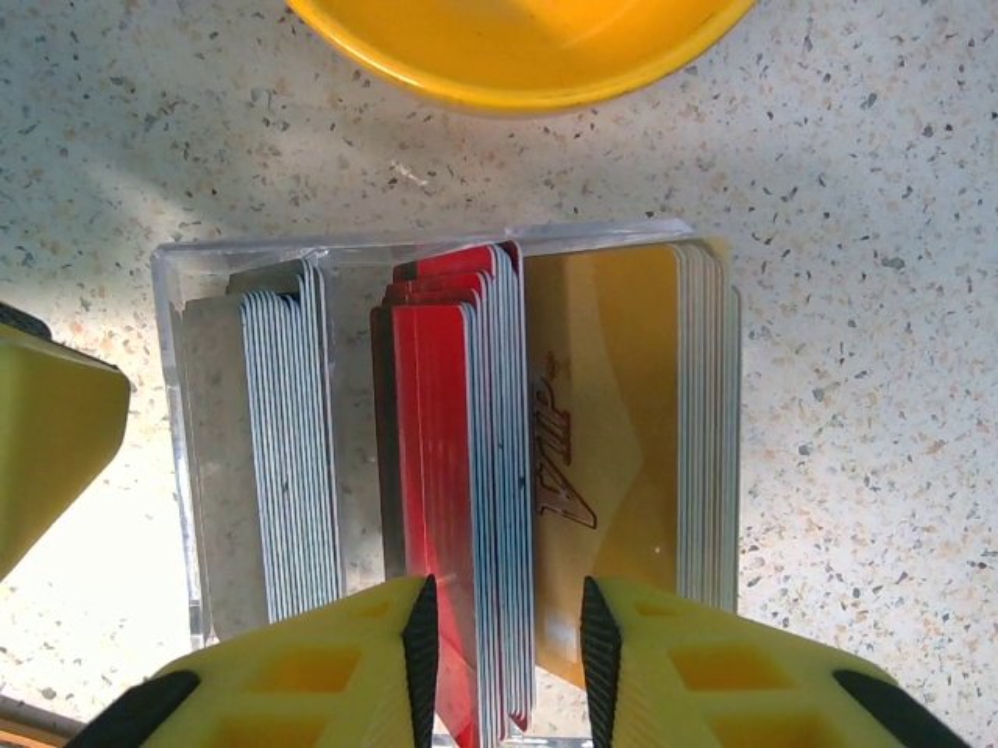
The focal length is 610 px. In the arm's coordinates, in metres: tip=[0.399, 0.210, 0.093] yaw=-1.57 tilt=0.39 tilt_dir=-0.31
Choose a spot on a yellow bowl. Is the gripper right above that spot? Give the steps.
Yellow bowl: pixel (501, 55)
Where the gripper would land: (501, 575)
Error right in the image ≈ 0.007 m
Error up in the image ≈ 0.111 m
Image right, in the arm's axes = (cos(yaw), sin(yaw)) = (cos(-1.57), sin(-1.57)) = (0.001, -1.000)
Image up, in the arm's axes = (-sin(yaw), cos(yaw)) = (1.000, 0.001)
Move = error right × image right + error up × image up = 0.007 × (0.001, -1.000) + 0.111 × (1.000, 0.001) = (0.111, -0.007) m
Target = tip + move = (0.399, 0.210) + (0.111, -0.007) = (0.510, 0.203) m
Length of the move = √(0.111² + (-0.007)²) = 0.111 m
Lined up (within 0.02 m)? 0.111 ≥ 0.02, so no
